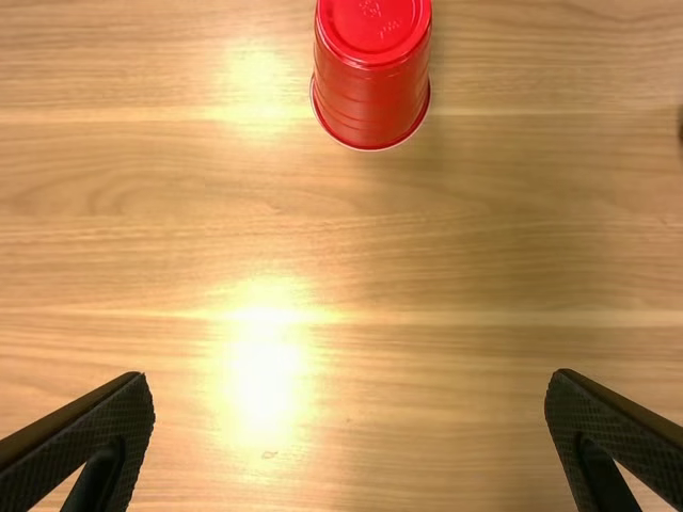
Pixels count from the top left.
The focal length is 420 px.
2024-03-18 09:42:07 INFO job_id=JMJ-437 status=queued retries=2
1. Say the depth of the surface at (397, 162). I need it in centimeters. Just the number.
33.1
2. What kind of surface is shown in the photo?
A light wood-grain surface
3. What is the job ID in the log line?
JMJ-437
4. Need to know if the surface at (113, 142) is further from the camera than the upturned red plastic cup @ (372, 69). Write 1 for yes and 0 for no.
1
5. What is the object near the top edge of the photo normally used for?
Holding drinks
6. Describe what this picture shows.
A red plastic cup sits upside down on a shiny wood-grain surface, with the two dark fingers of a gripper reaching in from the lower corners.
